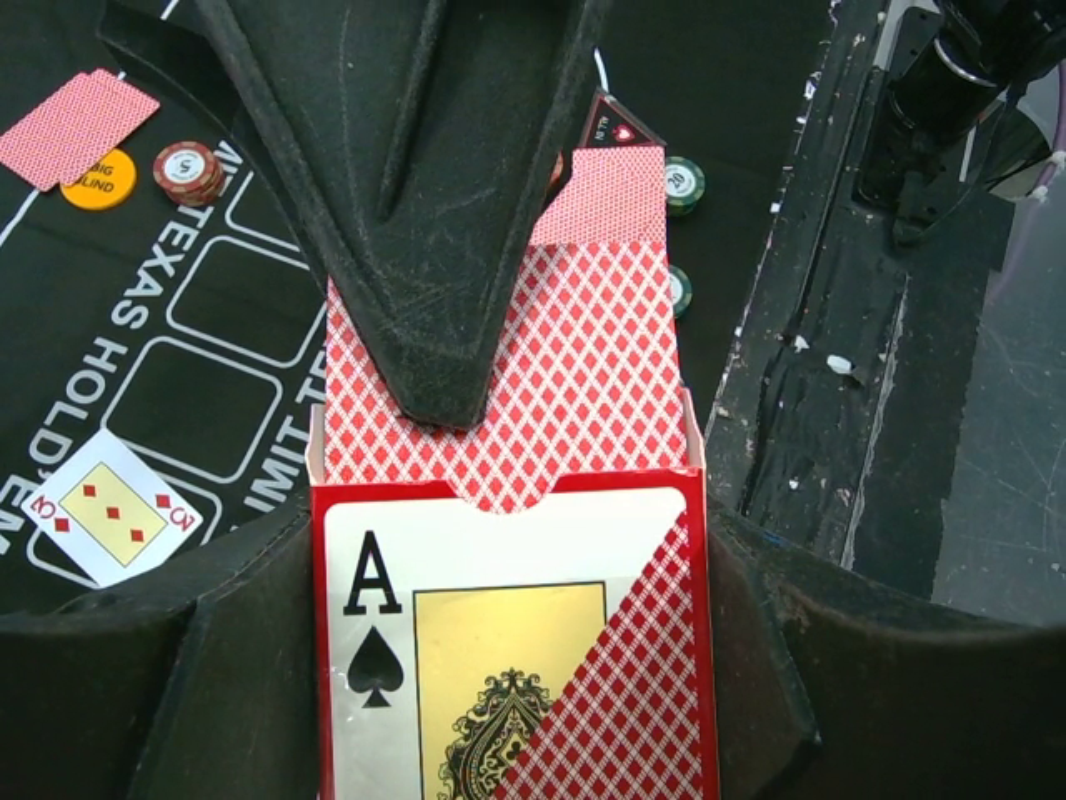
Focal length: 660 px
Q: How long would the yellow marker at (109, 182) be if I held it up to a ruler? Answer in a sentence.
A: Lengthwise, the yellow marker at (109, 182) comes in at around 0.047 m.
